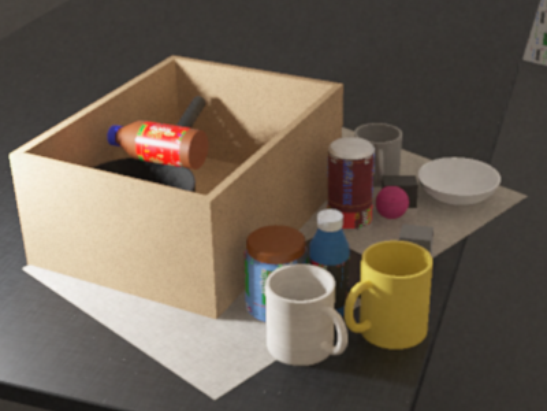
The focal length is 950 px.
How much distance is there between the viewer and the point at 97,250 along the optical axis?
1243 millimetres

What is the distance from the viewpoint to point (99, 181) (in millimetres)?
1186

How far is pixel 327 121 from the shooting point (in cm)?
140.3

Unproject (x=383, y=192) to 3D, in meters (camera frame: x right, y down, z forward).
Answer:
(0.161, -0.019, 1.394)

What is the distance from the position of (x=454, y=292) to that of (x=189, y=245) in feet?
5.246

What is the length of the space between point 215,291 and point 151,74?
44.7cm

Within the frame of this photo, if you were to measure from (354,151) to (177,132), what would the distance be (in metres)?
0.250

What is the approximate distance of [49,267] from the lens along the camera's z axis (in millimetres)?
1302

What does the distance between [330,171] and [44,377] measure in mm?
495

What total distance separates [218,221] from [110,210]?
149mm

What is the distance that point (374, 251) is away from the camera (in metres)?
1.162

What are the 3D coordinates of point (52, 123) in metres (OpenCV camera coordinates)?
(-0.403, -0.149, 1.737)

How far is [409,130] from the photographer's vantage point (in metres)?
1.686

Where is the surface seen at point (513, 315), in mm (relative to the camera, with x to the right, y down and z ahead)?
(637, 292, 2535)

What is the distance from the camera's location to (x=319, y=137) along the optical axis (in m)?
1.388

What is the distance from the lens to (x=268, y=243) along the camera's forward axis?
3.819ft

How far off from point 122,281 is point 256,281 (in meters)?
0.196

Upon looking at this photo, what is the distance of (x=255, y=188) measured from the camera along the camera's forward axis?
1224mm
